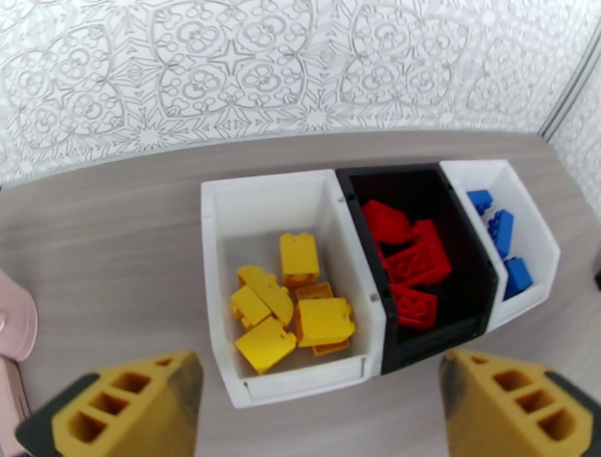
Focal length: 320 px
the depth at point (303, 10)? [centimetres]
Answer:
about 29.9 centimetres
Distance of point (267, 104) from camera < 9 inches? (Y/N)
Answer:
N
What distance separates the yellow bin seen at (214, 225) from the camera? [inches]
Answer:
about 9.3 inches
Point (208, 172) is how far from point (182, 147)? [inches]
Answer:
about 3.6 inches
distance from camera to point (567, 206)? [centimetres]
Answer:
about 44.8 centimetres
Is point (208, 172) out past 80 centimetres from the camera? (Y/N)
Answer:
N
